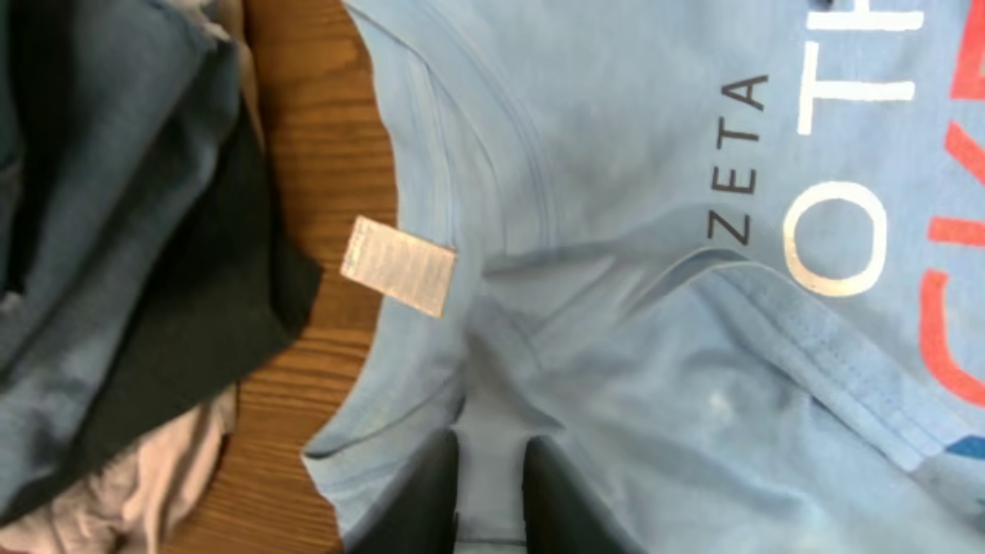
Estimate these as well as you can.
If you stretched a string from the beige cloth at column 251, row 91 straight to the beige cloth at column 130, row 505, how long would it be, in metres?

0.185 m

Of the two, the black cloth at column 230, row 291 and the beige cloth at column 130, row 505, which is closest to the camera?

The black cloth

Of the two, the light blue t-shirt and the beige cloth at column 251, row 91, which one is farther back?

The beige cloth

